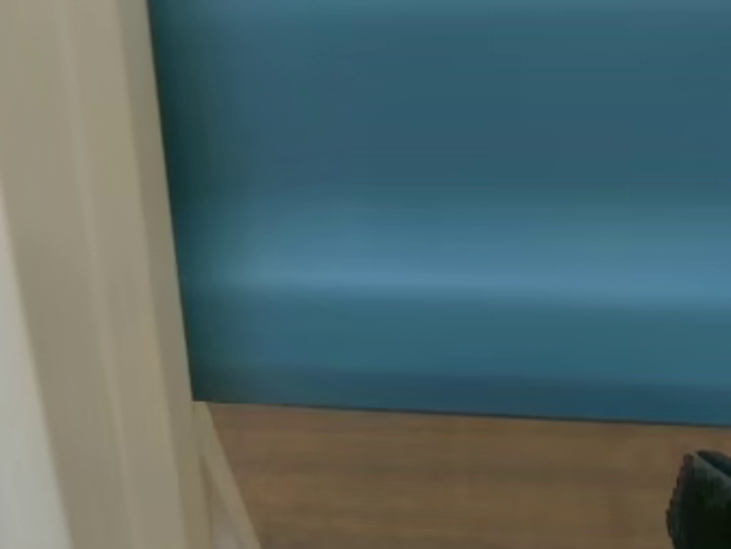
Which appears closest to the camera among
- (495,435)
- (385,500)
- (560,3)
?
(560,3)

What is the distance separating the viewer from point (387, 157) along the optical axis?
0.087 meters

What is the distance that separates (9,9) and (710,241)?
81 millimetres

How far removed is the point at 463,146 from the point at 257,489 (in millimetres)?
306

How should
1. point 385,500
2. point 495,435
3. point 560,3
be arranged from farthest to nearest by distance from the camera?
point 495,435, point 385,500, point 560,3

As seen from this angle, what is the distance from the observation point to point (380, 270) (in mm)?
91

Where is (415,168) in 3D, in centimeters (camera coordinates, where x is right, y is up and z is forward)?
(0.6, 1.3, 8.7)

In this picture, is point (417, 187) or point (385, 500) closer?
point (417, 187)

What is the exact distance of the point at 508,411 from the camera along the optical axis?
96 mm

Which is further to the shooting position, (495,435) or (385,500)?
(495,435)

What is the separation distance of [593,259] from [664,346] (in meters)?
0.015

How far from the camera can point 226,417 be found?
0.403 m

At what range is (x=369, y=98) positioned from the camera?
8.5cm

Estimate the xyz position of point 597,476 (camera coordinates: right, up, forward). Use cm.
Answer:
(11.5, -10.0, 35.9)

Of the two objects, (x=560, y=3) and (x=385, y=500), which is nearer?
(x=560, y=3)

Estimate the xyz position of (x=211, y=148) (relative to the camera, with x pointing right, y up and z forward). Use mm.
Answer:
(-19, 16, 87)

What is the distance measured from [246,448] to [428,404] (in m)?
0.305

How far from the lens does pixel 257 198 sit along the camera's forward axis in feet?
0.291

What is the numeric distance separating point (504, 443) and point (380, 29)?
32.9 cm

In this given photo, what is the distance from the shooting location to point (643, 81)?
0.273ft

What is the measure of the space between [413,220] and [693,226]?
34 mm

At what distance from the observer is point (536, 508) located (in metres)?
0.344

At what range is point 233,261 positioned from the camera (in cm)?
9.1
